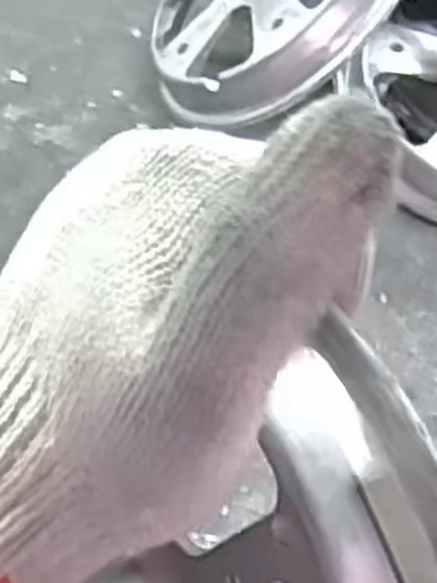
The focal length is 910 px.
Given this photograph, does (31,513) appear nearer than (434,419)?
Yes

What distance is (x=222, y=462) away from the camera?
20.0 centimetres

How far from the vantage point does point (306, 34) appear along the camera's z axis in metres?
0.552

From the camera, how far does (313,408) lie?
8.68 inches

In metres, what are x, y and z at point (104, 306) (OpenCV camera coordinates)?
(-0.024, 0.003, 0.196)

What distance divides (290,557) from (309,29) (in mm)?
406

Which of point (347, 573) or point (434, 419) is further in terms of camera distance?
point (434, 419)

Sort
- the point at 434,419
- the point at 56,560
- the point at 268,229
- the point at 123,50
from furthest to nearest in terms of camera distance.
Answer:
the point at 123,50 → the point at 434,419 → the point at 56,560 → the point at 268,229

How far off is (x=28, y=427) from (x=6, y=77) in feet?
1.686

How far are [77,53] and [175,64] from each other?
4.67 inches

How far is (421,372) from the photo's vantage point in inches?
19.23

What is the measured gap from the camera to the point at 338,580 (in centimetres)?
20.3

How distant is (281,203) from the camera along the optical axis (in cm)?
17.4

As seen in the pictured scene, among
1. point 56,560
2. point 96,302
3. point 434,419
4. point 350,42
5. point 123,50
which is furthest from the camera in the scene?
point 123,50

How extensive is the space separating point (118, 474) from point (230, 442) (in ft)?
0.083

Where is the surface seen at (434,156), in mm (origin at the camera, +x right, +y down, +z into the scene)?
(134, -84, 556)

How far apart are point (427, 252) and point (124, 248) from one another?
15.12 inches

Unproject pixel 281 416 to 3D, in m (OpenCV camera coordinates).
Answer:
(0.015, 0.030, 0.217)

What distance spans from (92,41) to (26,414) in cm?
54.8

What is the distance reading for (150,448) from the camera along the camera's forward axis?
0.194m

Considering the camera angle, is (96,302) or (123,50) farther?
(123,50)

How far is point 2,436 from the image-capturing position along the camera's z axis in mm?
212

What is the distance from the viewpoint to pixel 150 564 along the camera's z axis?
0.878 ft
